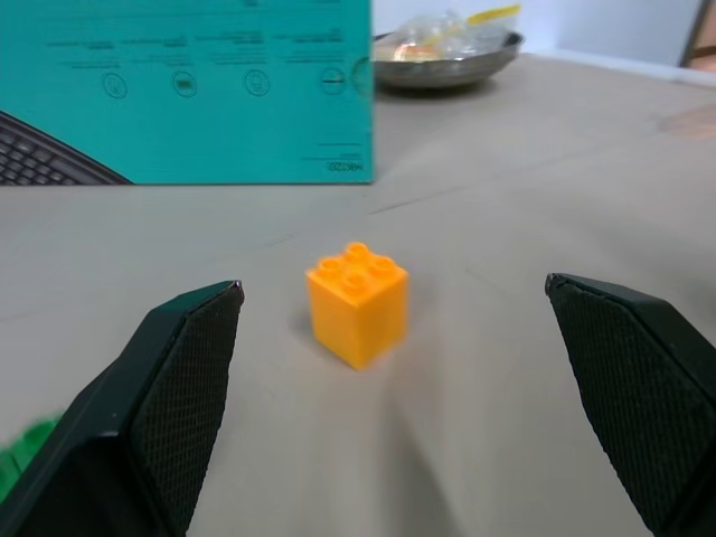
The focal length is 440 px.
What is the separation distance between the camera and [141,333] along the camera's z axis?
7.0 cm

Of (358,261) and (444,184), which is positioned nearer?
(358,261)

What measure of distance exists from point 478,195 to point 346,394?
20.7 centimetres

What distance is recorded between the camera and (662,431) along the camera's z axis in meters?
0.07

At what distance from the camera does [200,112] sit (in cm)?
31.2

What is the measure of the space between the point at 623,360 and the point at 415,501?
94 millimetres

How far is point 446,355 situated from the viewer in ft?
0.65

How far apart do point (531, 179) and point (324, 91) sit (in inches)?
6.90

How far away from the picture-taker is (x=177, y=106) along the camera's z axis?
310 millimetres

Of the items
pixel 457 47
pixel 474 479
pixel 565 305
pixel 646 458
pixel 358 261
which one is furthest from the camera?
pixel 457 47

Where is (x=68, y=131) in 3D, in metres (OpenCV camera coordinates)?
(-0.218, -0.105, 0.329)

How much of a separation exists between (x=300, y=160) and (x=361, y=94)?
6.5cm

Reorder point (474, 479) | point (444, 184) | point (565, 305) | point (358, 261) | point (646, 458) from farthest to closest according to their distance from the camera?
point (444, 184) → point (358, 261) → point (474, 479) → point (565, 305) → point (646, 458)

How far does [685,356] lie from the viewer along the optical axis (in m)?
0.06

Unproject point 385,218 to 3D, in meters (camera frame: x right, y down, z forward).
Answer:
(0.019, -0.036, 0.311)

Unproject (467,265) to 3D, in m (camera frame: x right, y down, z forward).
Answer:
(0.063, -0.002, 0.255)

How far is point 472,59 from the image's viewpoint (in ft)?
1.53

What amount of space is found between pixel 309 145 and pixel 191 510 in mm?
281

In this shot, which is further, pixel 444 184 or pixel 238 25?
pixel 444 184

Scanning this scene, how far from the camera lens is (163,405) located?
0.06m

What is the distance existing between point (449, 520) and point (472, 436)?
33 millimetres

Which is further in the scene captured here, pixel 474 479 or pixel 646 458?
pixel 474 479

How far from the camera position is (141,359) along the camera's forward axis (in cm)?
6.4
